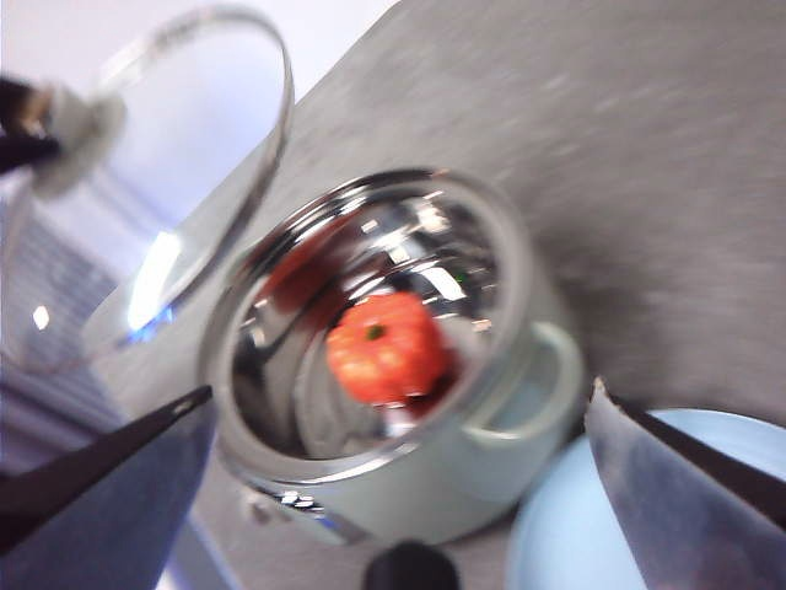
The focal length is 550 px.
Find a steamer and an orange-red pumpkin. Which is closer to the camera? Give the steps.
Steamer: at (491, 481), depth ≈ 31.6 cm
Orange-red pumpkin: at (383, 347), depth ≈ 35.8 cm
Comparison: 31.6 < 35.8
Closer: steamer
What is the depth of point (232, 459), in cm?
32.5
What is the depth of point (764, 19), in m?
0.517
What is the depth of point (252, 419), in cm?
36.7
